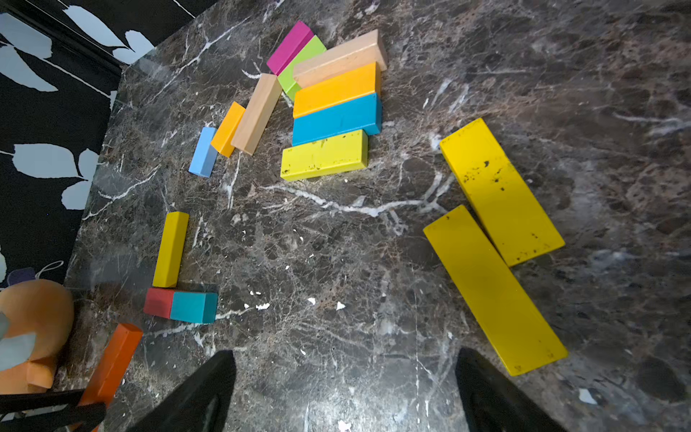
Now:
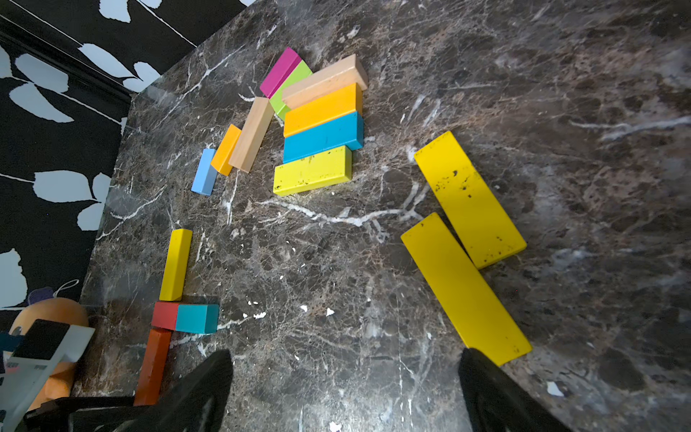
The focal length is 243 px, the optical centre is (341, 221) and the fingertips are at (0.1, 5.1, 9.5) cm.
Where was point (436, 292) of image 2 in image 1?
[462, 289]
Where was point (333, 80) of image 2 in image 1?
[351, 58]
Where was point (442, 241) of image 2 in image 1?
[470, 235]
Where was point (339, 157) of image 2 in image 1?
[355, 142]
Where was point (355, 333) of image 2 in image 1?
[367, 329]
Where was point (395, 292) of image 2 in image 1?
[413, 288]
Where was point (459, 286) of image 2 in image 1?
[488, 284]
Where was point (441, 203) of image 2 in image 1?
[469, 195]
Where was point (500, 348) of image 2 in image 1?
[532, 352]
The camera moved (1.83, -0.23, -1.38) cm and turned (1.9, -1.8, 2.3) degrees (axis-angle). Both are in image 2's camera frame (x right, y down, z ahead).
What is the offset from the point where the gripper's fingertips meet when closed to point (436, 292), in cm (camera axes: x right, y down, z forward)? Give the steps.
In image 1: (462, 289)
Lens distortion: small
With the camera's turn undone = (462, 289) rotated by (-1.9, 1.8, -2.3) degrees = (476, 294)
Shift in x = 476 - 436 = 40 px
Pixels from centre = 476 - 341 = 135 px
Depth = (focal length · move right - pixels from centre · move ahead) / shift = (243 · 1.83 - 135 · (-1.38)) / 40 = (444.69 - (-186.3)) / 40 = 630.99 / 40 = 15.8 cm
Right of the camera ≈ 6.2 cm
Down from the camera ≈ 4.3 cm
From the fingertips = (right, down, depth) - fingertips = (6.2, 4.3, 15.8) - (0.1, 5.1, 9.5) = (6.1, -0.8, 6.3) cm
Would the fingertips close on that exact spot? no
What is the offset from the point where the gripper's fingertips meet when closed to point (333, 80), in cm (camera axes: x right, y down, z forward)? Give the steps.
In image 1: (351, 58)
Lens distortion: small
With the camera's turn undone = (351, 58) rotated by (-1.9, 1.8, -2.3) degrees = (352, 69)
Shift in x = 352 - 333 = 19 px
Pixels from centre = 352 - 341 = 11 px
Depth = (focal length · move right - pixels from centre · move ahead) / shift = (243 · 1.83 - 11 · (-1.38)) / 19 = (444.69 - (-15.18)) / 19 = 459.87 / 19 = 24.2 cm
Right of the camera ≈ -0.8 cm
Down from the camera ≈ -13.1 cm
From the fingertips = (right, down, depth) - fingertips = (-0.8, -13.1, 24.2) - (0.1, 5.1, 9.5) = (-0.9, -18.2, 14.7) cm
Would the fingertips close on that exact spot? no
